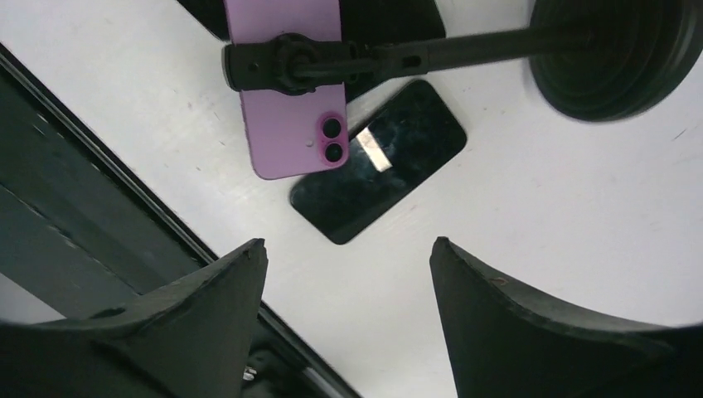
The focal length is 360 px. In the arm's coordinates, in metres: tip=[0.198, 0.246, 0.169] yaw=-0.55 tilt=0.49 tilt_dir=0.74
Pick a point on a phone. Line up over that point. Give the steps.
Phone: pixel (411, 138)
Where the gripper would land: (325, 159)
Offset right in the picture ~ 0.072 m
Offset up in the picture ~ 0.007 m
Picture right, in the arm's axes = (cos(yaw), sin(yaw)) = (cos(-0.55), sin(-0.55)) = (0.853, -0.523)
Picture up, in the arm's axes = (-sin(yaw), cos(yaw)) = (0.523, 0.853)
Move = offset right * picture right + offset up * picture up = 0.072 * (0.853, -0.523) + 0.007 * (0.523, 0.853) = (0.065, -0.032) m
Target = tip + move = (0.198, 0.246) + (0.065, -0.032) = (0.263, 0.214) m
Length of the move = sqrt(0.065**2 + (-0.032)**2) = 0.072 m
Lined up before the move (within 0.02 m)? 0.072 >= 0.02, so no
